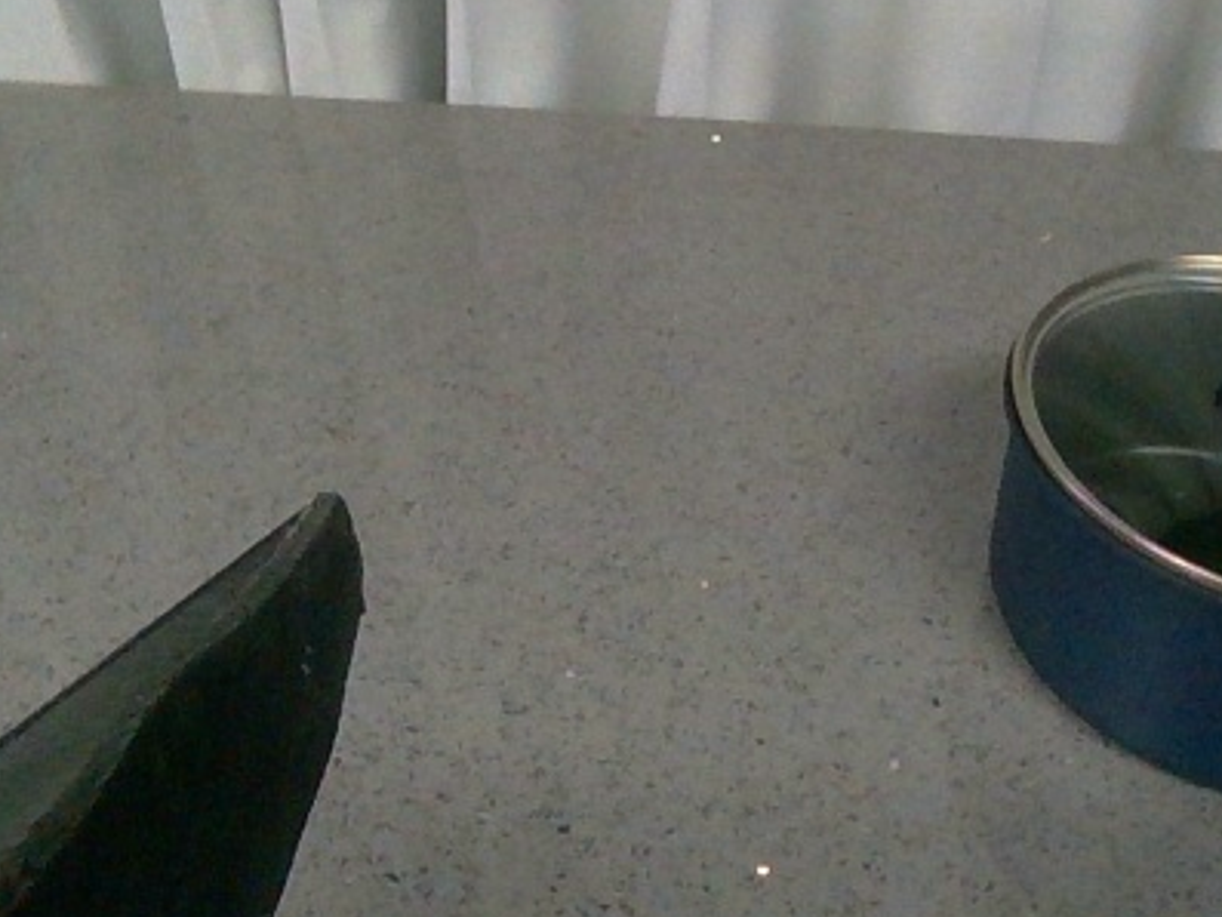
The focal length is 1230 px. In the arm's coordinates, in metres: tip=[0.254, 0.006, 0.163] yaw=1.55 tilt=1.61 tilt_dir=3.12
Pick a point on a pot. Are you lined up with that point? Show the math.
Pot: pixel (1192, 610)
Where the gripper would land if lowered straight down: below the image
Gap right in the image ≈ 0.118 m
Gap up in the image ≈ 0.162 m
Image right, in the arm's axes = (cos(yaw), sin(yaw)) = (cos(1.55), sin(1.55)) = (0.021, 1.000)
Image up, in the arm's axes = (-sin(yaw), cos(yaw)) = (-1.000, 0.021)
Move = gap right · image right + gap up · image up = 0.118 · (0.021, 1.000) + 0.162 · (-1.000, 0.021) = (-0.160, 0.121) m
Target = tip + move = (0.254, 0.006) + (-0.160, 0.121) = (0.094, 0.127) m
Distance to move = √((-0.160)² + 0.121²) = 0.201 m
Lined up (within 0.02 m)? 0.201 ≥ 0.02, so no
